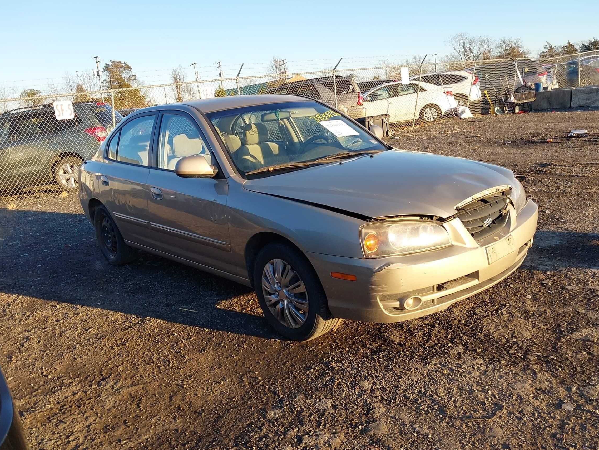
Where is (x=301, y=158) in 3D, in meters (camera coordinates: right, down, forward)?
(0.02, -0.52, 4.46)

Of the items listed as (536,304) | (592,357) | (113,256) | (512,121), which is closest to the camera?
(592,357)

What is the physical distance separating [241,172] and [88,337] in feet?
5.69

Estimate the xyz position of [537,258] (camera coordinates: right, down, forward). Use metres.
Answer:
(2.12, 0.30, 5.01)

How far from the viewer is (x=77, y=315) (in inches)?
191

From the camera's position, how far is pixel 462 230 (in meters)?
3.46

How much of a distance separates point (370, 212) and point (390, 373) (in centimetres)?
97

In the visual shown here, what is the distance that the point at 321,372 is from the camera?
3466 mm

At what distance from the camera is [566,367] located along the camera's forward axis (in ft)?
10.5

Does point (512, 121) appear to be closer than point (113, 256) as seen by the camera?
No

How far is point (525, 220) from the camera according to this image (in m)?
3.95

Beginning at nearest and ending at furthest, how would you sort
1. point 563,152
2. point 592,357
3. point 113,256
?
1. point 592,357
2. point 113,256
3. point 563,152

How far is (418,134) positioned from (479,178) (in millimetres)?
12939

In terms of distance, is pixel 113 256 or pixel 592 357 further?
pixel 113 256

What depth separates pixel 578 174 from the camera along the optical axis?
335 inches

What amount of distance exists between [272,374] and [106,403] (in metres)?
1.00

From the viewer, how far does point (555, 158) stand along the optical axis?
397 inches

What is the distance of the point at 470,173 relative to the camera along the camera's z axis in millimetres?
3935

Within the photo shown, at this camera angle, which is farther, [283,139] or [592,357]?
[283,139]

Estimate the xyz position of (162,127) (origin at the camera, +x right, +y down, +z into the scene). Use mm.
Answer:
(-1233, -877, 5102)

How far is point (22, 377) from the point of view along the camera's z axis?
12.6ft

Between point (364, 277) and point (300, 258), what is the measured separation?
532 mm

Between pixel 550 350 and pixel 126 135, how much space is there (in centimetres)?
429
